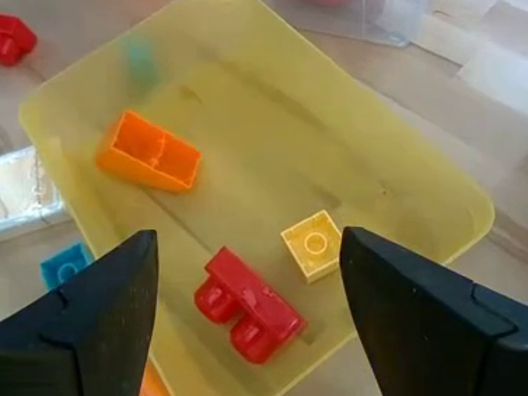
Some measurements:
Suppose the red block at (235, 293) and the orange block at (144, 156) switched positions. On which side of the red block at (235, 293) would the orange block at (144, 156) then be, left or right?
right
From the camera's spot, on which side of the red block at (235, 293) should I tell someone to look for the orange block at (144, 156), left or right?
left
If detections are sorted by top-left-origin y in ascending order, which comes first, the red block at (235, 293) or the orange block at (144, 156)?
the orange block
